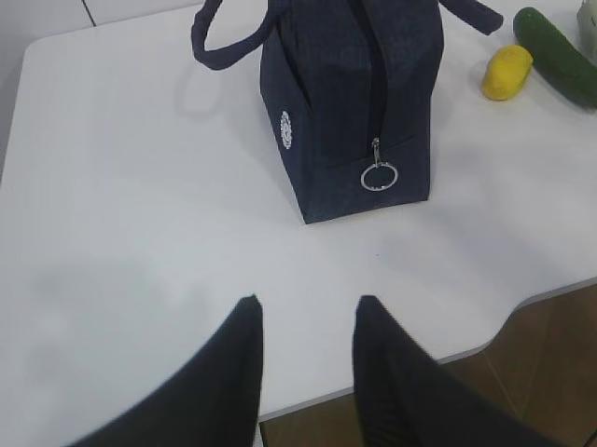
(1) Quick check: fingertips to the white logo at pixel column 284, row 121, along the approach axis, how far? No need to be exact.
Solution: 30 centimetres
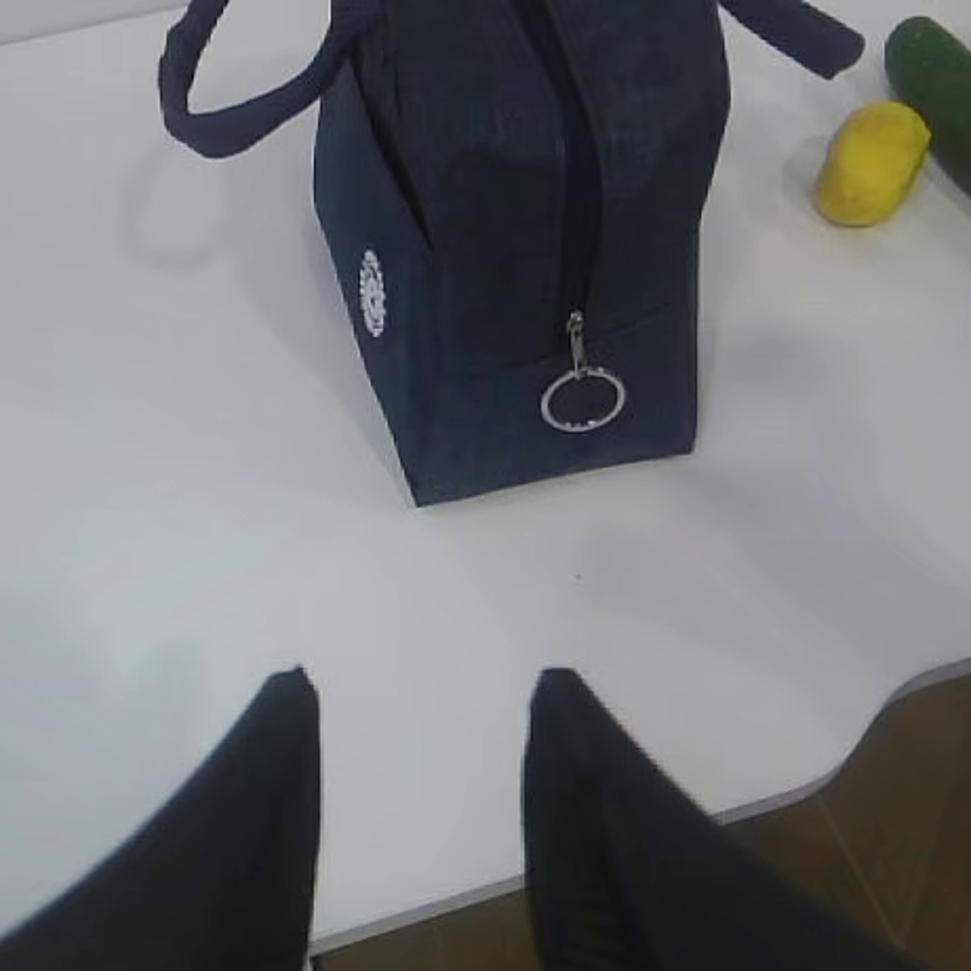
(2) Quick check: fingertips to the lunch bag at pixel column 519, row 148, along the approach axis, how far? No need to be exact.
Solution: 22 centimetres
